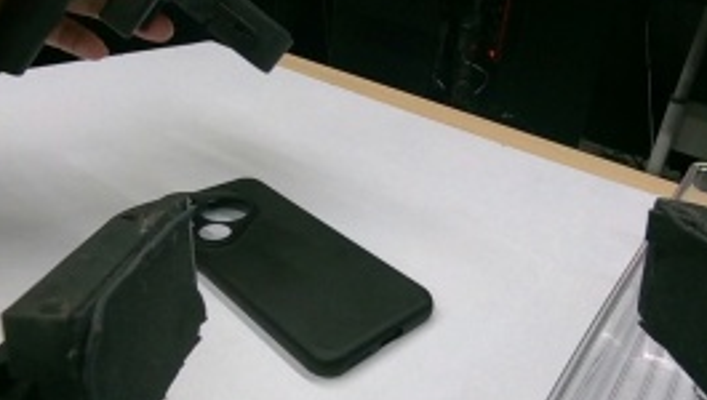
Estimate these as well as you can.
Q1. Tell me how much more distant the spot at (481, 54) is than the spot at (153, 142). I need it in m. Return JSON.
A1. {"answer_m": 1.695}

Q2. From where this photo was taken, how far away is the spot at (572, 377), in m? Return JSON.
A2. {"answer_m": 0.167}

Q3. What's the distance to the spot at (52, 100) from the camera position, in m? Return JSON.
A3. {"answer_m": 0.491}

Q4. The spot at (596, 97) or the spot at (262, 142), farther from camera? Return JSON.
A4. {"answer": "spot at (596, 97)"}

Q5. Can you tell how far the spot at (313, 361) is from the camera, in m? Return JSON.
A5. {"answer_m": 0.248}

